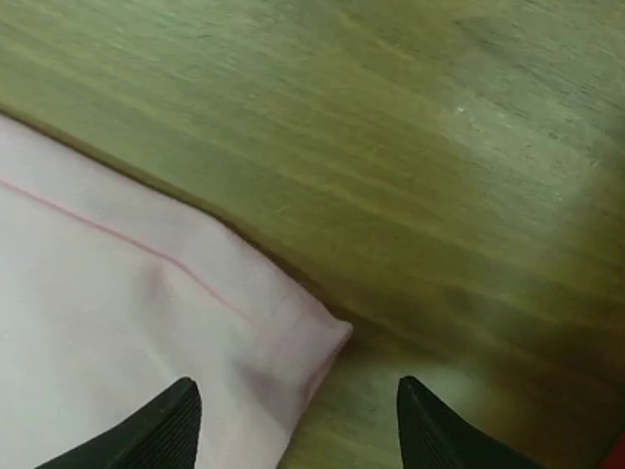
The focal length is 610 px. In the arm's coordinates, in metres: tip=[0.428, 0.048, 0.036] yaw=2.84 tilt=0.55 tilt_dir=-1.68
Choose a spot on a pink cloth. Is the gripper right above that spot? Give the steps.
Pink cloth: pixel (17, 293)
Spot straight below the gripper: (305, 358)
Error right in the image ≈ -0.082 m
Error up in the image ≈ 0.017 m
Image right, in the arm's axes = (cos(yaw), sin(yaw)) = (cos(2.84), sin(2.84)) = (-0.955, 0.297)
Image up, in the arm's axes = (-sin(yaw), cos(yaw)) = (-0.297, -0.955)
Move = error right · image right + error up · image up = -0.082 · (-0.955, 0.297) + 0.017 · (-0.297, -0.955) = (0.073, -0.041) m
Goal = tip + move = (0.428, 0.048) + (0.073, -0.041) = (0.501, 0.007) m
Length of the move = √(0.073² + (-0.041)²) = 0.084 m
Lined up (within 0.02 m)? 0.084 ≥ 0.02, so no
